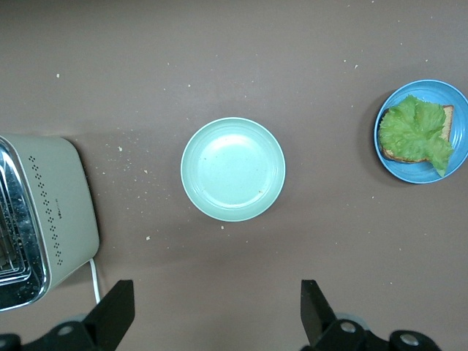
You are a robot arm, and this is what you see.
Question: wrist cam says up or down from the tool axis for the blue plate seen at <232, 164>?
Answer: up

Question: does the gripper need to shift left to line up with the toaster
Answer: Yes.

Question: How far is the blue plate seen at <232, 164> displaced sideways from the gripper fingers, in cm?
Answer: 0.3 right

